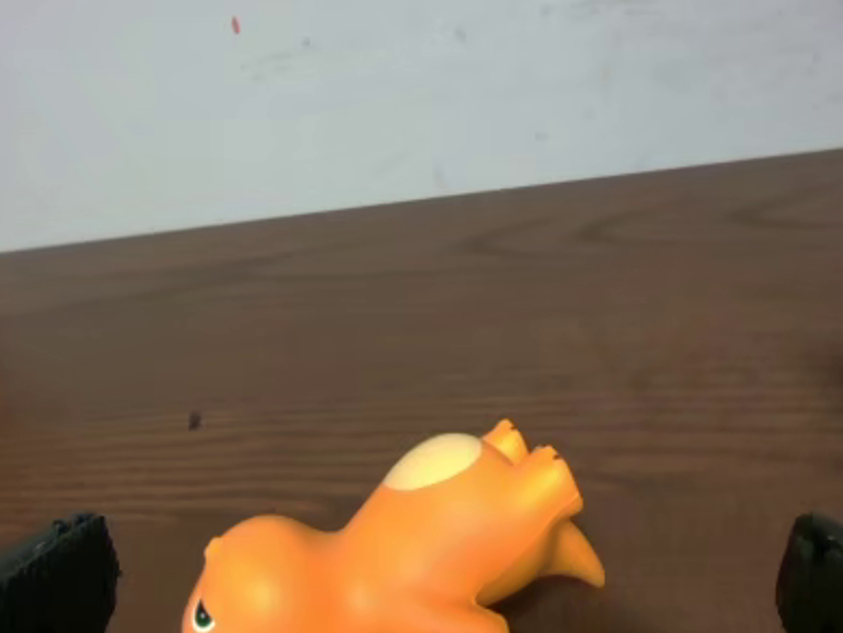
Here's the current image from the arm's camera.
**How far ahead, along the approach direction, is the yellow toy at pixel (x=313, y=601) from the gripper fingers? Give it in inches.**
3.3

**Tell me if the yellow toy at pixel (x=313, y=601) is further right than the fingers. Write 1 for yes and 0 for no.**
0

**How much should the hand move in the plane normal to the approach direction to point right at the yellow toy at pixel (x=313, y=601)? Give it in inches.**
left by 1.5, down by 4.2

